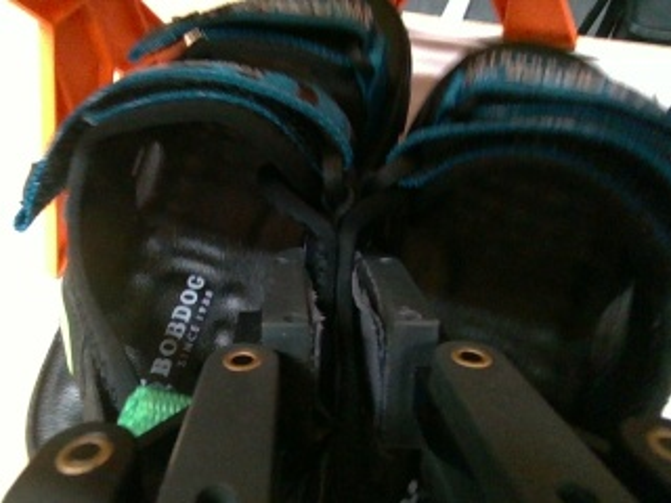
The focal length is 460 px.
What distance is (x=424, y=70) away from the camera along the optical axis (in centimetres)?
26.2

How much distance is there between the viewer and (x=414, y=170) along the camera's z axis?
3.97 inches

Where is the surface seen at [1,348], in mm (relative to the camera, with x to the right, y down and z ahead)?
(-130, 38, 165)

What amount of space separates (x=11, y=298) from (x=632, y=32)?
98.1 centimetres

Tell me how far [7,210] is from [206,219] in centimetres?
15.5

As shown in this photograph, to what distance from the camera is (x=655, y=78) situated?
27.8 centimetres

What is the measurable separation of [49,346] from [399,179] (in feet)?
0.479

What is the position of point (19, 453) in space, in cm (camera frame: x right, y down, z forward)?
(-10.6, 6.8, 14.3)

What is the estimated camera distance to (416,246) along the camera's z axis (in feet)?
0.366

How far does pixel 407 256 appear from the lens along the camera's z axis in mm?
112

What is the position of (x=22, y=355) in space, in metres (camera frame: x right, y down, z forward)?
(-0.121, 0.040, 0.164)

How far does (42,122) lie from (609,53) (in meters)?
0.311

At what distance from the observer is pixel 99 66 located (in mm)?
165

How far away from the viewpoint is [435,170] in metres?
0.101

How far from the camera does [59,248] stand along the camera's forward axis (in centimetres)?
16.9

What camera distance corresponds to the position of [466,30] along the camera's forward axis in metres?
0.284

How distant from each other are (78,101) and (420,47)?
7.78 inches
